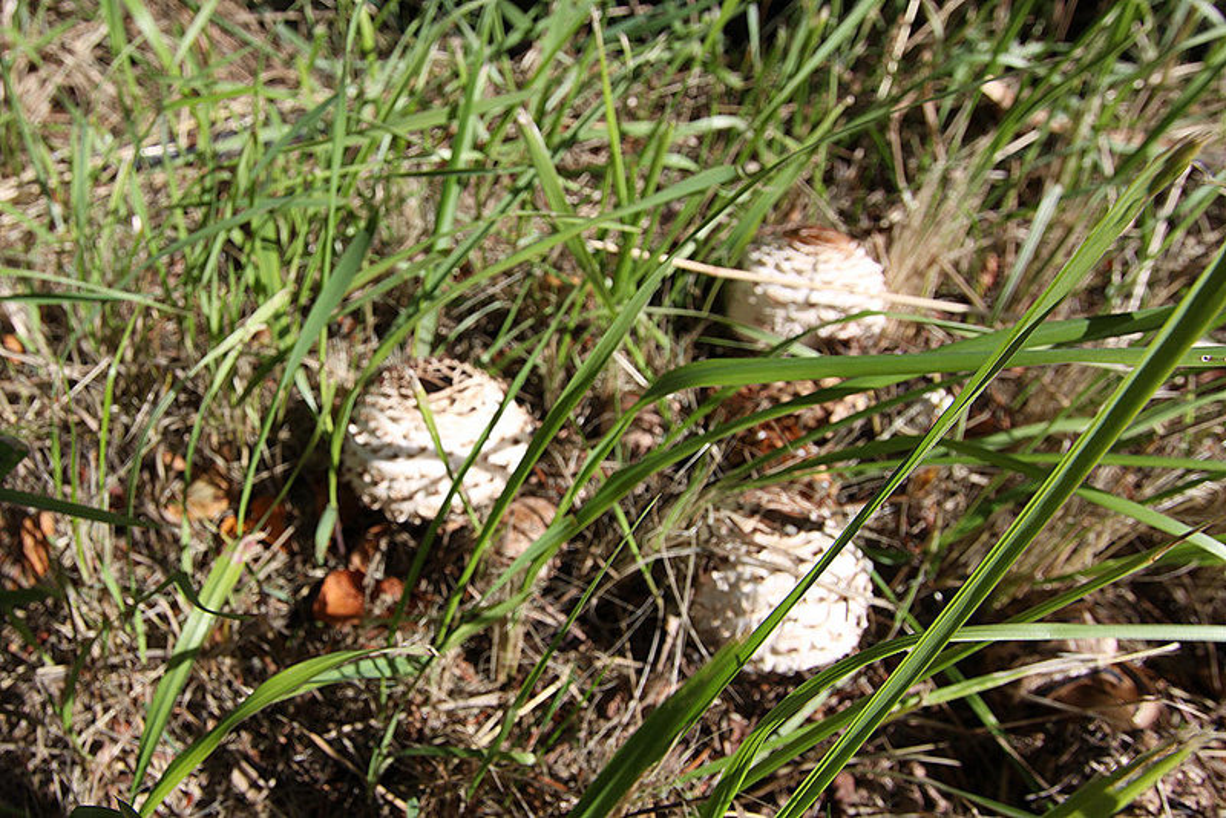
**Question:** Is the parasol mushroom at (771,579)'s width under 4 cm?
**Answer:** No.

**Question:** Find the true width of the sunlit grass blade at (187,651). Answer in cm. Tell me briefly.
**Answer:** For the sunlit grass blade at (187,651), the width is 0.6 cm.

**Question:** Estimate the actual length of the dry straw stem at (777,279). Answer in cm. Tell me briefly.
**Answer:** The object referred to as the dry straw stem at (777,279) is roughly 14.7 cm long.

